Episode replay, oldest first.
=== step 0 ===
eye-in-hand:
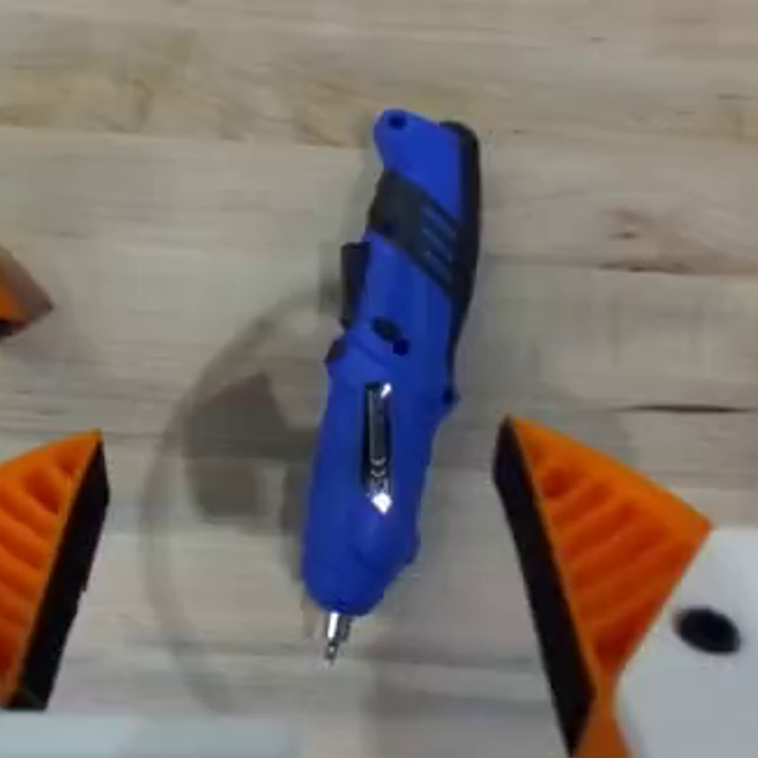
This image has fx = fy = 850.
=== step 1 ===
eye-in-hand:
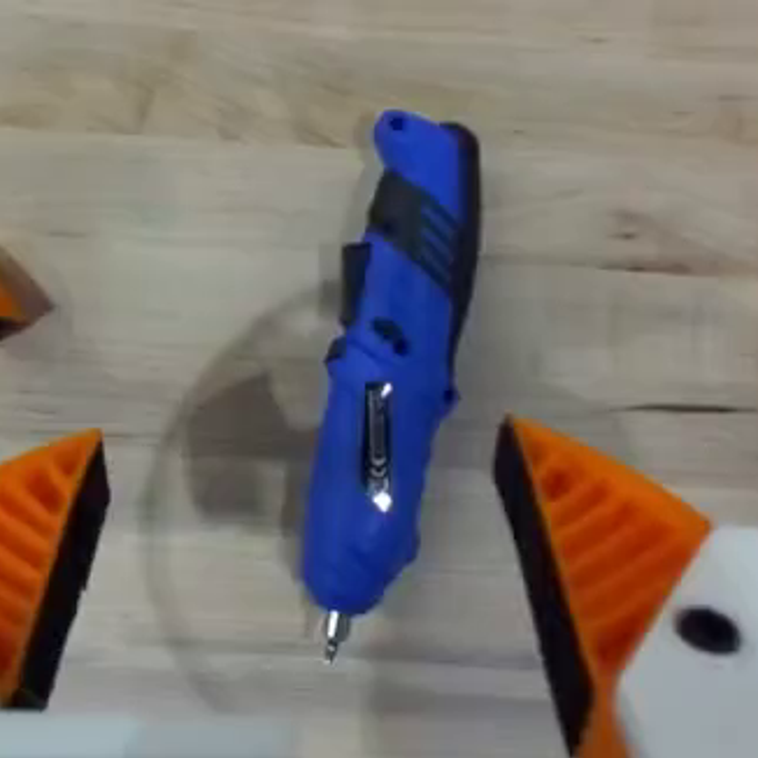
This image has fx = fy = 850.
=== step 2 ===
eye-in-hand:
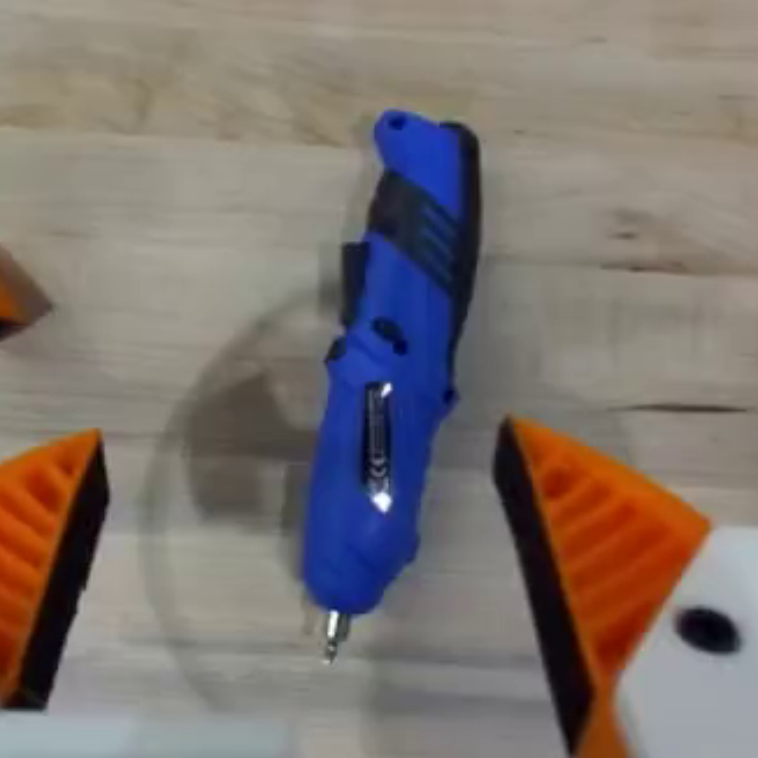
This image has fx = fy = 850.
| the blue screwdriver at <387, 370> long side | 20.5 cm |
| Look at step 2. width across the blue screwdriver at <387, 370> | 5.4 cm |
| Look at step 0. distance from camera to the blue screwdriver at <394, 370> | 33.7 cm |
